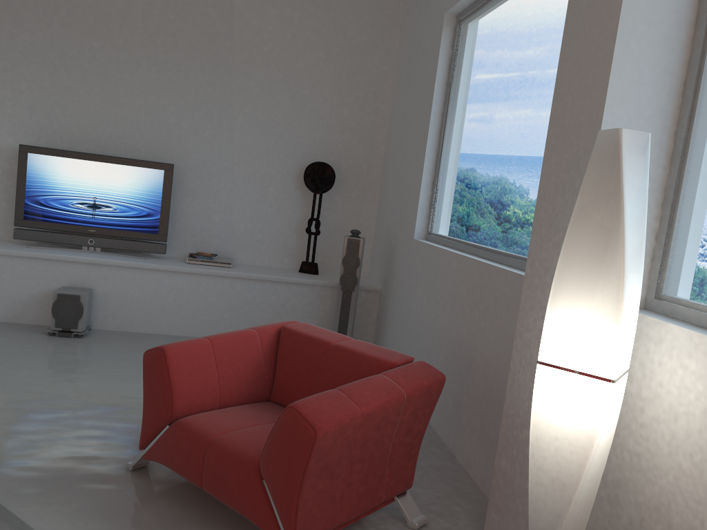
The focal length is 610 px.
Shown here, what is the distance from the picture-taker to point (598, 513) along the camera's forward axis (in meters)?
2.31

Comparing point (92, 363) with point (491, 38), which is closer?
point (491, 38)

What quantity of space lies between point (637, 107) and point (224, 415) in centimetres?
218

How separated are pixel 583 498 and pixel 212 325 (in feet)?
14.3

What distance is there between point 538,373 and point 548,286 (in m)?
0.65

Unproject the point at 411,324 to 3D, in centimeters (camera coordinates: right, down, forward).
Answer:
(46, 47, 488)

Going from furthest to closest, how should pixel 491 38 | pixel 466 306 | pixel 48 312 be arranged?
pixel 48 312 > pixel 491 38 > pixel 466 306

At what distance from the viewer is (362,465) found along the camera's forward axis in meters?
2.57

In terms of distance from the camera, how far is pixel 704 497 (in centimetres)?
183

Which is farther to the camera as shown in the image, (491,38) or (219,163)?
(219,163)

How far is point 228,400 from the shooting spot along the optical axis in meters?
3.04

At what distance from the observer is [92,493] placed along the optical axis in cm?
279

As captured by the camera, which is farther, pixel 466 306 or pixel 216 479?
pixel 466 306

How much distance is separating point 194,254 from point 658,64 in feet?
15.2

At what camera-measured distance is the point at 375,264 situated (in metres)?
6.29

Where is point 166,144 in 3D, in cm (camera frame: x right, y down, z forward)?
(-184, -118, 601)

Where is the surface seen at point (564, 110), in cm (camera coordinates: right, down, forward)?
(85, -63, 247)

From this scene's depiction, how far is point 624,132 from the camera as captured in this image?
178 cm

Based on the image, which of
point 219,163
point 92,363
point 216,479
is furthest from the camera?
point 219,163

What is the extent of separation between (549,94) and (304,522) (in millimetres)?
2458

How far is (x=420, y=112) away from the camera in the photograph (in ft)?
17.1

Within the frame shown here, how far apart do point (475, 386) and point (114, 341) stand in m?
3.22

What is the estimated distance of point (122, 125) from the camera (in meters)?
5.92
